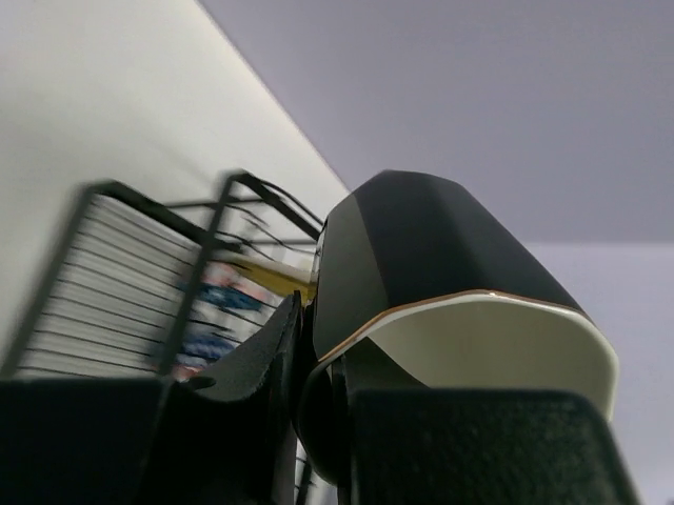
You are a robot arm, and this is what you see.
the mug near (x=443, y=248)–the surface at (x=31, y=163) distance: 46.3 cm
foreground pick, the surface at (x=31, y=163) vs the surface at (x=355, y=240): the surface at (x=355, y=240)
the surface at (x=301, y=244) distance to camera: 83.7 cm
